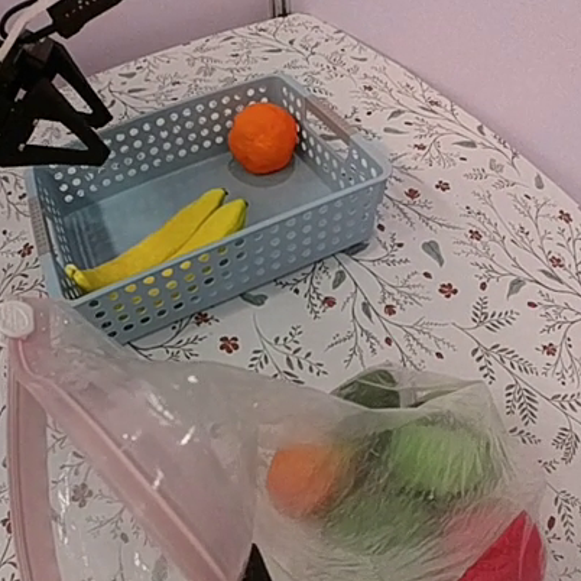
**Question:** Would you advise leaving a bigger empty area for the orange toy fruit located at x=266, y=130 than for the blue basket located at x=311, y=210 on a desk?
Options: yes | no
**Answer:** no

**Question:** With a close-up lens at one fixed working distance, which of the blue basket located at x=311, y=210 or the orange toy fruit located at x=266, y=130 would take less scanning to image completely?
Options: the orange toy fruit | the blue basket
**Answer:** the orange toy fruit

